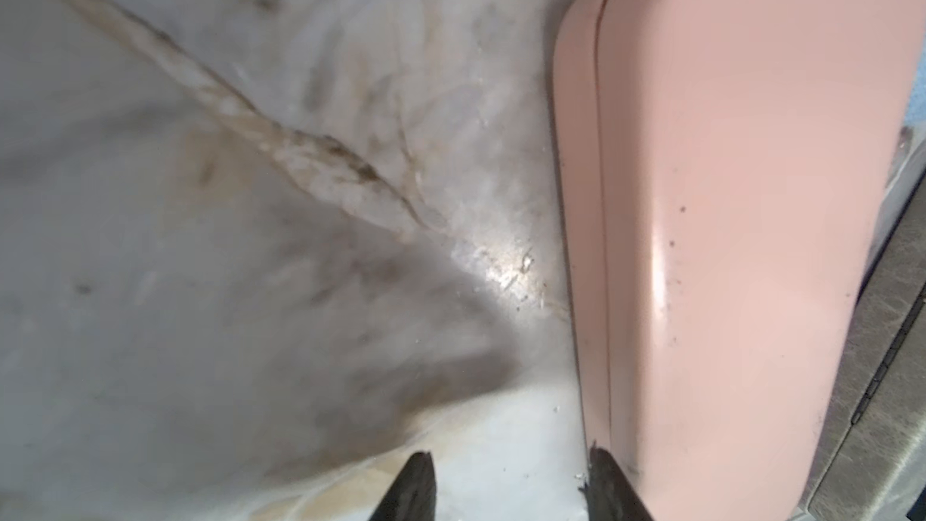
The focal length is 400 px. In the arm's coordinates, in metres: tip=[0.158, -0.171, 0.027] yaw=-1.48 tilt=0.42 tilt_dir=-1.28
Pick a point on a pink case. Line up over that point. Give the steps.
Pink case: at (736, 55)
Going straight down, the gripper lands at: (491, 420)
Offset right in the picture ≈ 0.034 m
Offset up in the picture ≈ 0.084 m
Picture right, in the arm's axes = (cos(yaw), sin(yaw)) = (cos(-1.48), sin(-1.48)) = (0.091, -0.996)
Picture up, in the arm's axes = (-sin(yaw), cos(yaw)) = (0.996, 0.091)
Move = offset right * picture right + offset up * picture up = 0.034 * (0.091, -0.996) + 0.084 * (0.996, 0.091) = (0.087, -0.026) m
Target = tip + move = (0.158, -0.171) + (0.087, -0.026) = (0.245, -0.197) m
Length of the move = sqrt(0.087^2 + (-0.026)^2) = 0.091 m
Lined up before the move (within 0.02 m)? 0.091 >= 0.02, so no
